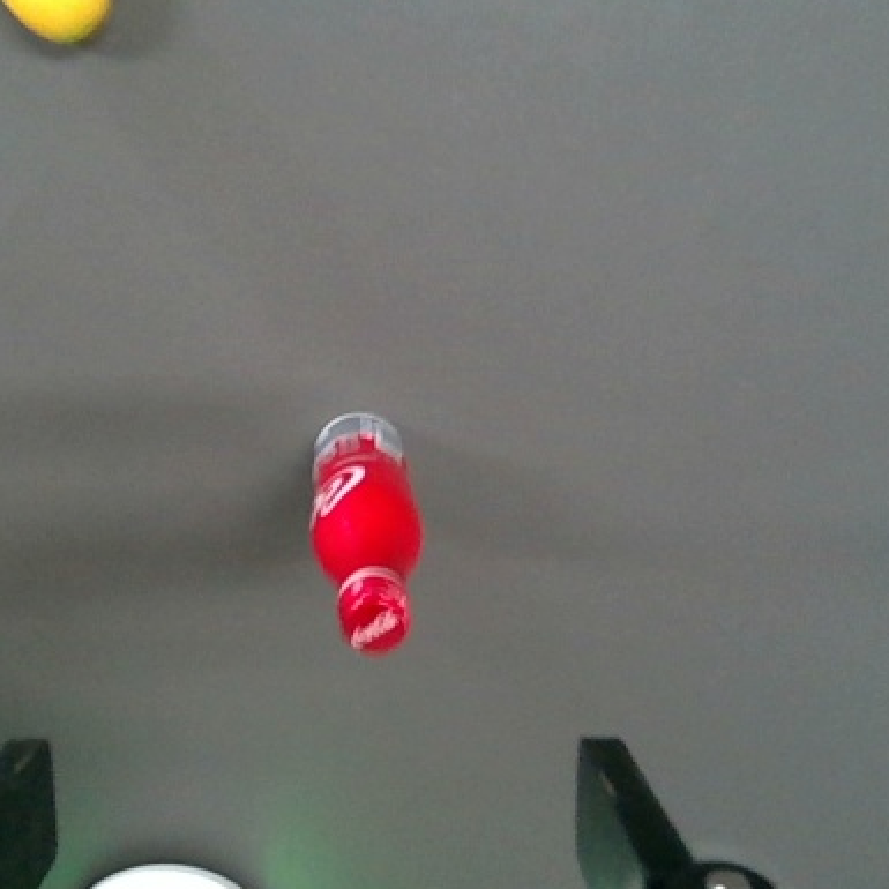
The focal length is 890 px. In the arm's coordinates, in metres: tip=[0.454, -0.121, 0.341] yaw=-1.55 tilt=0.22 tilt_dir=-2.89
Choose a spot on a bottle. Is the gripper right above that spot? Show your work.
Bottle: pixel (363, 516)
Where the gripper would land: (310, 334)
Error right in the image ≈ 0.020 m
Error up in the image ≈ -0.050 m
Image right, in the arm's axes = (cos(yaw), sin(yaw)) = (cos(-1.55), sin(-1.55)) = (0.021, -1.000)
Image up, in the arm's axes = (-sin(yaw), cos(yaw)) = (1.000, 0.021)
Move = error right · image right + error up · image up = 0.020 · (0.021, -1.000) + (-0.050) · (1.000, 0.021) = (-0.050, -0.021) m
Goal = tip + move = (0.454, -0.121) + (-0.050, -0.021) = (0.404, -0.142) m
Length of the move = √((-0.050)² + (-0.021)²) = 0.054 m
Lined up (within 0.02 m)? 0.054 ≥ 0.02, so no
